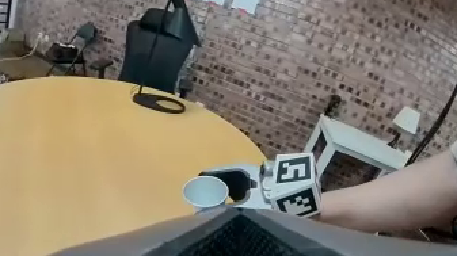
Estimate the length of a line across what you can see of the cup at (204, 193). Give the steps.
Actual size ~ 7.9 cm
Opposite edges: (183, 193), (228, 193)
Size in pixels = 228 - 183 = 45 px
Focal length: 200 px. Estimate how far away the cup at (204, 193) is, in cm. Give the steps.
Distance = focal length * actual size / size in pixels = 200 * 7.9 / 45 = 35.1 cm
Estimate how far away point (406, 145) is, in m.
1.53
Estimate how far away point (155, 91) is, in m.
0.91
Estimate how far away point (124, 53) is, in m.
2.04
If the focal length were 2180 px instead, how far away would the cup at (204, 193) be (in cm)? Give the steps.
Distance = focal length * actual size / size in pixels = 2180 * 7.9 / 45 = 382.7 cm
